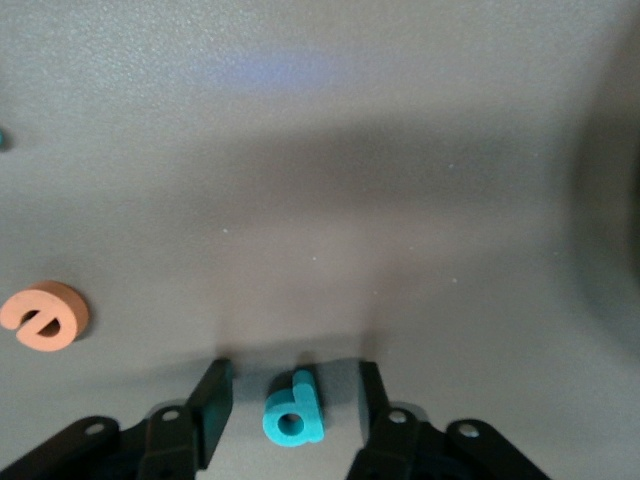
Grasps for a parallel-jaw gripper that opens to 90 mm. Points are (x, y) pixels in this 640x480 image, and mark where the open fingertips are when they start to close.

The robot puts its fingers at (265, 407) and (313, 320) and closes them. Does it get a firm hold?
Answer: No

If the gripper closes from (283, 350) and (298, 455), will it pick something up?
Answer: Yes

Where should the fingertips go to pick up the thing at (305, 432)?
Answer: [[238, 415], [346, 397]]

